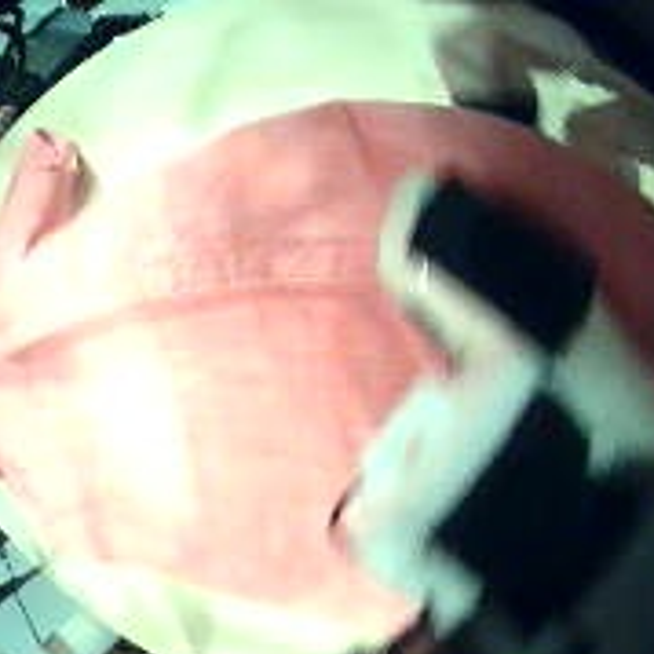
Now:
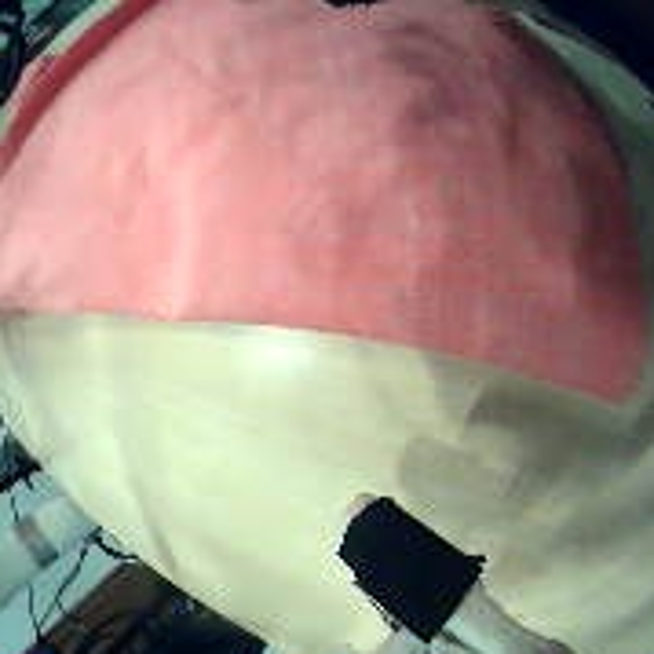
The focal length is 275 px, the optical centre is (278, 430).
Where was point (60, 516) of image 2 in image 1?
[83, 633]
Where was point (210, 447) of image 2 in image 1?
[309, 651]
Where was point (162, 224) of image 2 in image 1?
[314, 581]
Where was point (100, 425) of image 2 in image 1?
[181, 614]
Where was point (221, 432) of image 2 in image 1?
[321, 648]
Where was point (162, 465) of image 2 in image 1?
[255, 649]
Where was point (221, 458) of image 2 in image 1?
out of view
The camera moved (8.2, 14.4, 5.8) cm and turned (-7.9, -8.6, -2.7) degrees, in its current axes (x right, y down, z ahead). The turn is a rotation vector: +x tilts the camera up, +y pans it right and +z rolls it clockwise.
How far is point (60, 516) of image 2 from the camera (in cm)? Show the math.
Same point in image 1: (83, 633)
Lens distortion: too large to triangulate
Estimated depth ≈ 38.2 cm
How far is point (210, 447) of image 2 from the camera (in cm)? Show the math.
Same point in image 1: (309, 651)
Lens distortion: too large to triangulate
Estimated depth ≈ 14.4 cm
